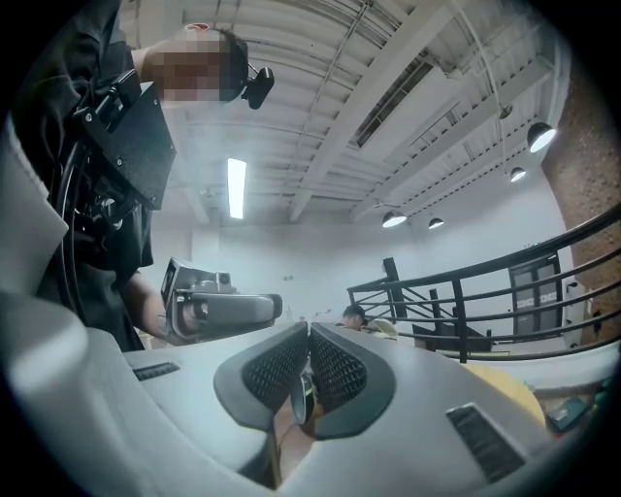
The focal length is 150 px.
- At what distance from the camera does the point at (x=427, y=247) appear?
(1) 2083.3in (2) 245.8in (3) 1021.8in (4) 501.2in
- 2
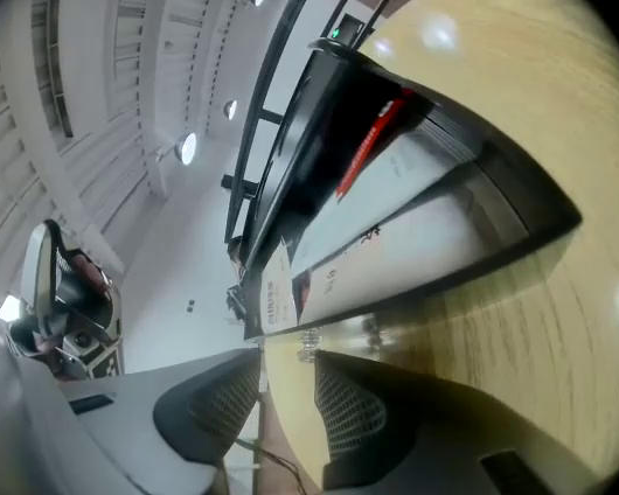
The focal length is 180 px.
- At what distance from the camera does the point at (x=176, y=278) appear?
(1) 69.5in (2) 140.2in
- 2
